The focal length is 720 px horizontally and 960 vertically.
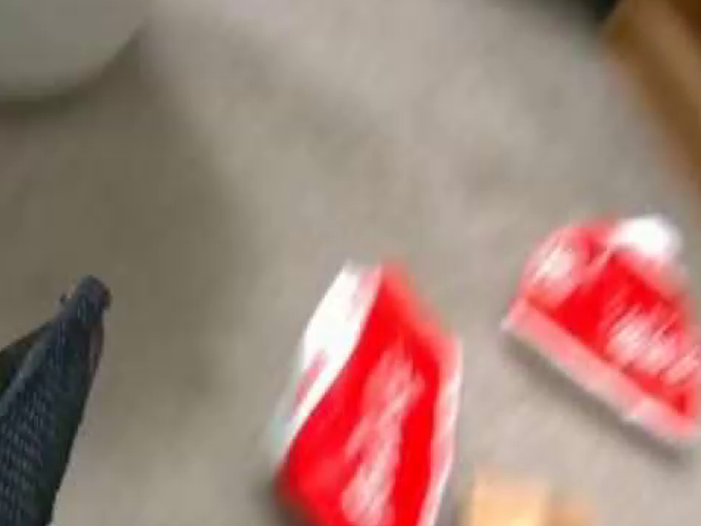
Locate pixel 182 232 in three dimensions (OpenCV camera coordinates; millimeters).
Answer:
(-81, -11, 353)

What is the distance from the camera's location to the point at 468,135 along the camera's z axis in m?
0.57

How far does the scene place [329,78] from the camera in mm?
509

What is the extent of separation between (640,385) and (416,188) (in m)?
0.18

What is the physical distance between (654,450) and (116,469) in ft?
1.12

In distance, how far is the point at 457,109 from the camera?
58.5cm

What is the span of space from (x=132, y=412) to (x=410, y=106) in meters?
0.32

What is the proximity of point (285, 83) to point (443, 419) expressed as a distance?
213mm

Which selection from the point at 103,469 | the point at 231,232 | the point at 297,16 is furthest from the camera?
the point at 297,16

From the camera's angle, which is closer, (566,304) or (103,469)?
(103,469)

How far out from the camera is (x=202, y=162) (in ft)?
1.28

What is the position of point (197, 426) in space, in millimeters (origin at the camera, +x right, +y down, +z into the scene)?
(-62, 51, 292)

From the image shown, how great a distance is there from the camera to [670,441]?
1.536ft

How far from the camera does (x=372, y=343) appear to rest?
34.2 cm

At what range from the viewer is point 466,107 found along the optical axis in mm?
595

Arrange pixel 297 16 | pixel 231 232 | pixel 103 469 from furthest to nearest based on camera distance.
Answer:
pixel 297 16
pixel 231 232
pixel 103 469

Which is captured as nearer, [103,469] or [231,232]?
[103,469]

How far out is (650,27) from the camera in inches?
34.59

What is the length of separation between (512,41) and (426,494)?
0.50 metres

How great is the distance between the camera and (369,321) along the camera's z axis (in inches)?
13.74

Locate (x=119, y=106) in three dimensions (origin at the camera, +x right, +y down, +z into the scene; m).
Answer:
(-0.121, -0.061, 0.384)

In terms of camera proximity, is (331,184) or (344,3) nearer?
(331,184)

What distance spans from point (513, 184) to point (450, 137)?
0.191ft
